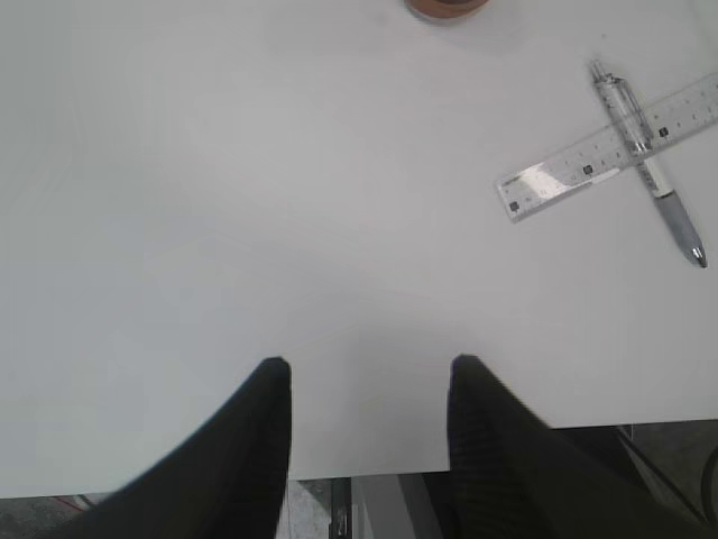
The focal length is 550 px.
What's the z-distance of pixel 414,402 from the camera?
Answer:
35.8cm
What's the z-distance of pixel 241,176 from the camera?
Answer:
33.7cm
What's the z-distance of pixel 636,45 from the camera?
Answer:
34.7cm
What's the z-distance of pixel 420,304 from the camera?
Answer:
35.2cm
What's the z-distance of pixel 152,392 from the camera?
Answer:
34.6cm
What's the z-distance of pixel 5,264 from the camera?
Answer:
33.3cm
